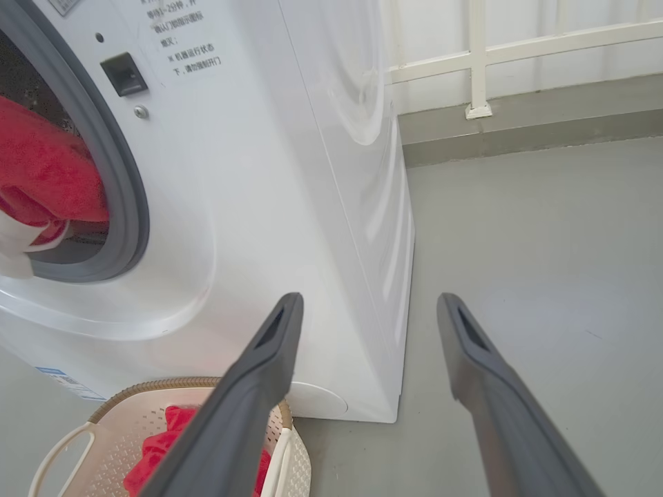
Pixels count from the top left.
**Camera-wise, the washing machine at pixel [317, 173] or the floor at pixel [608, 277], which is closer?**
The washing machine.

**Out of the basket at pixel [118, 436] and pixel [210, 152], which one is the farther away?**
The basket at pixel [118, 436].

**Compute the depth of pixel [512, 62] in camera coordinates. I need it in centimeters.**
103.1 centimeters.

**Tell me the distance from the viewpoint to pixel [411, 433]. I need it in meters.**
0.445 meters.

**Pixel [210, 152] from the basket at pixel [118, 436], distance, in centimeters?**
45.3 centimeters.

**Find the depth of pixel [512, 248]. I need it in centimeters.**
66.8 centimeters.

